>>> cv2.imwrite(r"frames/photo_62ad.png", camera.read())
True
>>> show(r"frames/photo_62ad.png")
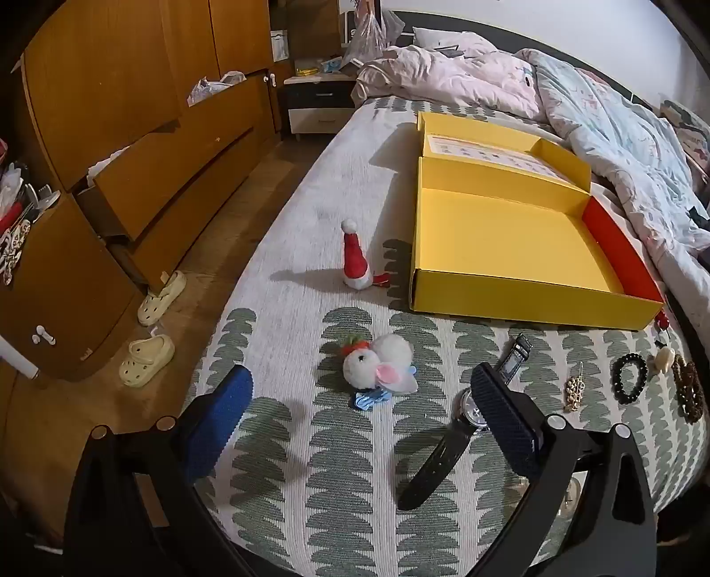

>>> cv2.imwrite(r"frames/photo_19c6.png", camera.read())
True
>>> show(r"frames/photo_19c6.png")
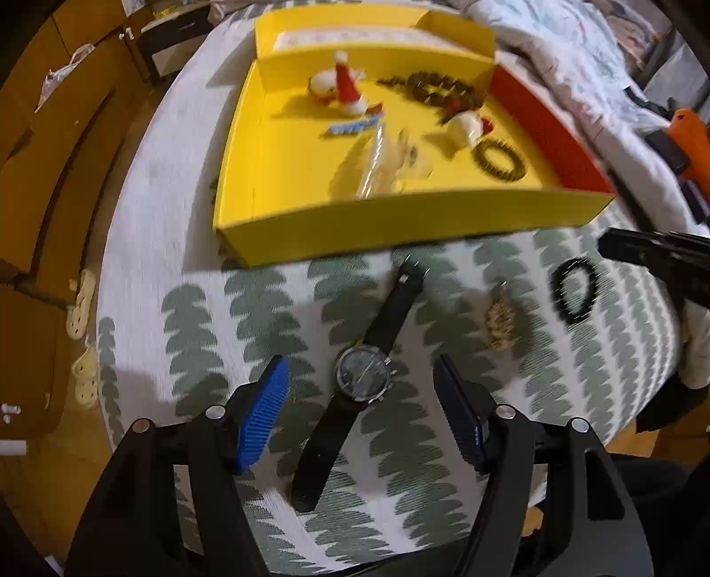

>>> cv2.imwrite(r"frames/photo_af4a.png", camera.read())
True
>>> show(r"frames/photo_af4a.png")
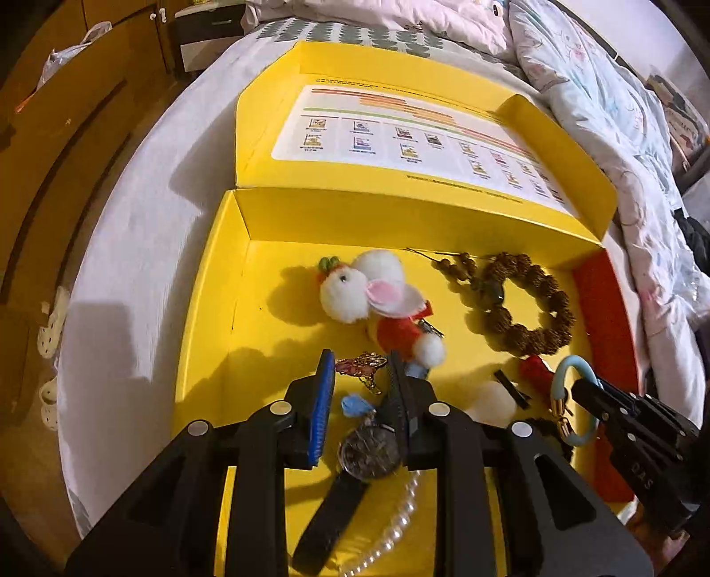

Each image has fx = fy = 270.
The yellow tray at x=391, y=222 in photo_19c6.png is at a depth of 16.8cm.
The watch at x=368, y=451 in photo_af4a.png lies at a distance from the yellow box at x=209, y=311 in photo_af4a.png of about 11.4cm.
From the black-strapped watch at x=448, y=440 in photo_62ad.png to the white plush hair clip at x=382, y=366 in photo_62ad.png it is 7.2cm.
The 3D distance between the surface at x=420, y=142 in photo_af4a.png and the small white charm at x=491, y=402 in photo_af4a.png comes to 19.9cm.
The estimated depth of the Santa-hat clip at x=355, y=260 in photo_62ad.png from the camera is 24.7cm.
